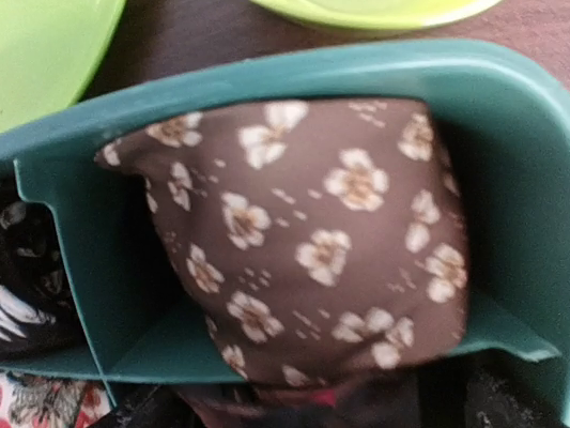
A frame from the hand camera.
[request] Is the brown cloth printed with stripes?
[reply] No, it is printed with pale flowers and small dashes.
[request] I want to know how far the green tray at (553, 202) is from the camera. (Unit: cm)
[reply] 6.5
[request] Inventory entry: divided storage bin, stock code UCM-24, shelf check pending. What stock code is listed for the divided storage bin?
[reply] The listed stock code is UCM-24.
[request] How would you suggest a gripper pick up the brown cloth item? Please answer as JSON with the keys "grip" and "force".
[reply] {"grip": "pinch a raised fold of the fabric from above", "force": "gentle"}
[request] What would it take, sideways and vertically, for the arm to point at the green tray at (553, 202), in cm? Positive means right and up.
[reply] 4.7, 6.0
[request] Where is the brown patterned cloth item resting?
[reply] Inside a compartment of the teal container
